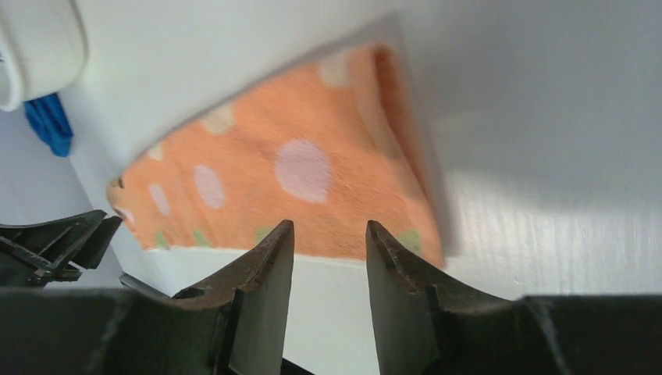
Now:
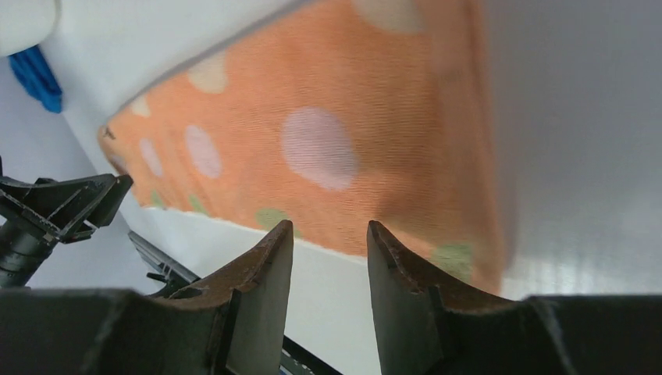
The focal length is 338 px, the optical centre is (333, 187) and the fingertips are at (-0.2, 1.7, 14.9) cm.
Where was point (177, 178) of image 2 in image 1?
[183, 215]
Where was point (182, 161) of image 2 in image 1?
[189, 197]
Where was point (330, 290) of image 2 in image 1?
[318, 297]
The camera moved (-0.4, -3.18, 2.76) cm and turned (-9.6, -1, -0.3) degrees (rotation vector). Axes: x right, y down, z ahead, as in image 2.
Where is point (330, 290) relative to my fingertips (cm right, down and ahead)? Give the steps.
In image 1: (318, 297)
Lens distortion: small
Corrected for the turn = (318, 297) rotated by (9.6, 1, 0.3) degrees = (324, 237)
Shift in y = 237 - 290 = -53 px
Pixels from centre = 237 - 187 = 50 px
Depth = (focal length · move down - pixels from centre · move ahead) / shift = (338 · (-3.18) - 50 · 2.76) / (-53) = (-1074.84 - 138) / (-53) = -1212.84 / (-53) = 22.9 cm
Right of the camera = (x - centre x) · depth / focal length = (330 - 333) · 22.9 / 338 = -0.2 cm
Down from the camera = (y - centre y) · depth / focal length = (290 - 187) · 22.9 / 338 = 7.0 cm
Offset = (right, down, depth) - fingertips = (-0.2, 7.0, 22.9) - (-0.2, 1.7, 14.9) = (0.0, 5.3, 8.0) cm
Would closing now pinch that exact spot? no
